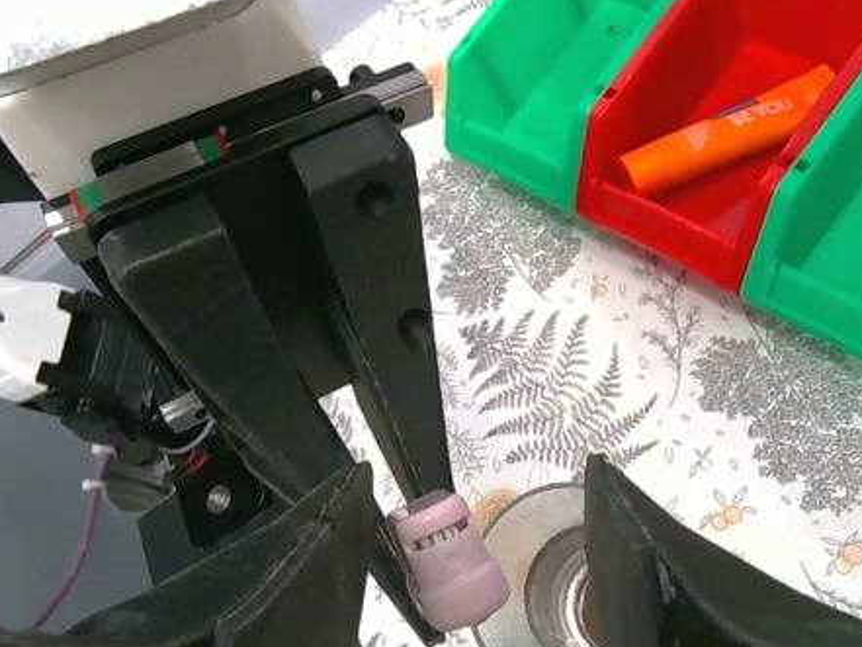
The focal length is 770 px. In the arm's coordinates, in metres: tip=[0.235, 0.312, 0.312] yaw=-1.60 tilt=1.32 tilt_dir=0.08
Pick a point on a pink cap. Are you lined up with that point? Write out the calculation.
Pink cap: pixel (460, 585)
Going straight down, the gripper lands at: (705, 633)
Offset right in the image ≈ -0.021 m
Offset up in the image ≈ -0.014 m (measured parallel to the ground, though from here the point appears above the landing spot)
Image right, in the arm's axes = (cos(yaw), sin(yaw)) = (cos(-1.60), sin(-1.60)) = (-0.029, -1.000)
Image up, in the arm's axes = (-sin(yaw), cos(yaw)) = (1.000, -0.029)
Move = offset right × image right + offset up × image up = -0.021 × (-0.029, -1.000) + (-0.014) × (1.000, -0.029) = (-0.013, 0.021) m
Target = tip + move = (0.235, 0.312) + (-0.013, 0.021) = (0.222, 0.333) m
Length of the move = √((-0.013)² + 0.021²) = 0.025 m
Lined up (within 0.02 m)? 0.025 ≥ 0.02, so no
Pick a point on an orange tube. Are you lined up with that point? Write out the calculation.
Orange tube: pixel (761, 124)
Going straight down, the gripper lands at: (705, 633)
Offset right in the image ≈ 0.071 m
Offset up in the image ≈ 0.283 m
Image right, in the arm's axes = (cos(yaw), sin(yaw)) = (cos(-1.60), sin(-1.60)) = (-0.029, -1.000)
Image up, in the arm's axes = (-sin(yaw), cos(yaw)) = (1.000, -0.029)
Move = offset right × image right + offset up × image up = 0.071 × (-0.029, -1.000) + 0.283 × (1.000, -0.029) = (0.281, -0.079) m
Target = tip + move = (0.235, 0.312) + (0.281, -0.079) = (0.516, 0.233) m
Length of the move = √(0.281² + (-0.079)²) = 0.292 m
Lined up (within 0.02 m)? 0.292 ≥ 0.02, so no
